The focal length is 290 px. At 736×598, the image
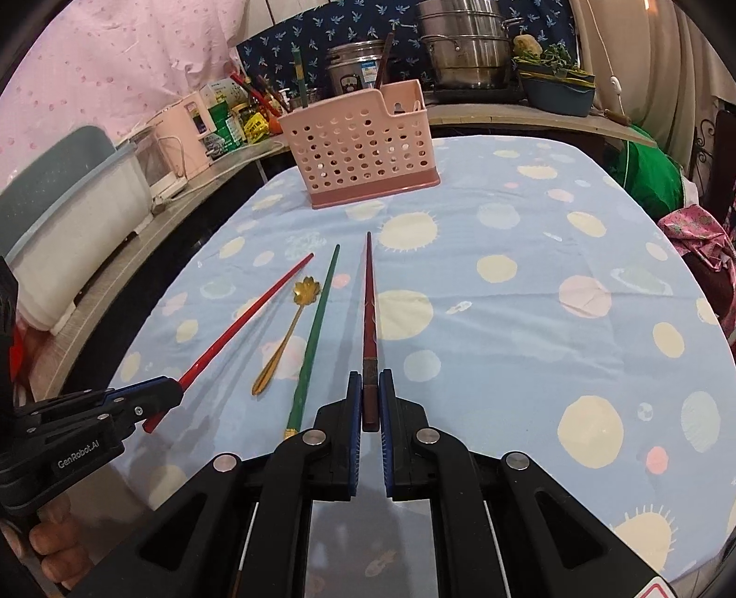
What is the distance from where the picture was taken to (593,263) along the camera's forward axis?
0.651ft

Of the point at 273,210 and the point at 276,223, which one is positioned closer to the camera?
the point at 276,223

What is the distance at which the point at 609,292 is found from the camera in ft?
0.570

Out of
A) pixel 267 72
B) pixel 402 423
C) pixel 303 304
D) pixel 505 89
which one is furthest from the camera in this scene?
pixel 267 72

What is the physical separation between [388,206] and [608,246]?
0.843 ft

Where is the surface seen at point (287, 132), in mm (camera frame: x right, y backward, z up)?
(-105, -322, 218)

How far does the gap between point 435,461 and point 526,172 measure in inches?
16.19

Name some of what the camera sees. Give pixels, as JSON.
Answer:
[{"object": "dark maroon chopstick", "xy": [368, 299]}]

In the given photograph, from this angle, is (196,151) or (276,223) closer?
(276,223)

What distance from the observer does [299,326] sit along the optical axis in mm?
240

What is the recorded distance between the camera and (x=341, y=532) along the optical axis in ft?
0.389

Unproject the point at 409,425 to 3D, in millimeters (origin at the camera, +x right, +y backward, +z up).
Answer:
(13, -81, -38)

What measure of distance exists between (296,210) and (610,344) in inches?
16.55

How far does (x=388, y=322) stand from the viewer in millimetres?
218

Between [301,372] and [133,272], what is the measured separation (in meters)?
0.369

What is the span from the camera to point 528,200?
11.28 inches

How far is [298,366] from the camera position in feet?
0.688

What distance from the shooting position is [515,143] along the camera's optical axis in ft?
1.455
